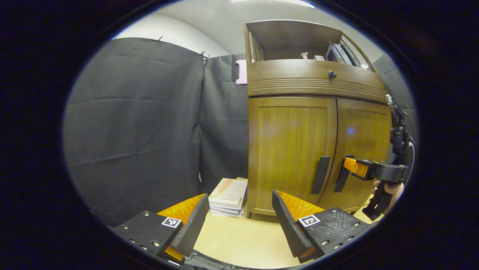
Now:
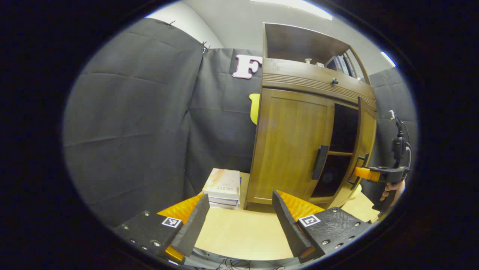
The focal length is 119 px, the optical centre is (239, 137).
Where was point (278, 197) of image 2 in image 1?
on the gripper
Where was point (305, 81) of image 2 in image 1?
[299, 82]
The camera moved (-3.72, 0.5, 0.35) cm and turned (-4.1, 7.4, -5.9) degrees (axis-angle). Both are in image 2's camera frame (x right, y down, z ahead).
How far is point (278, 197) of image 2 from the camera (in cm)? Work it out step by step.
Match in image 1: it moves with the camera, so can't triangulate
Estimated depth ≈ 10.5 cm
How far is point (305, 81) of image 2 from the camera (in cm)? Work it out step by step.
Match in image 1: (299, 82)
Lens distortion: too large to triangulate
Estimated depth ≈ 24.9 cm
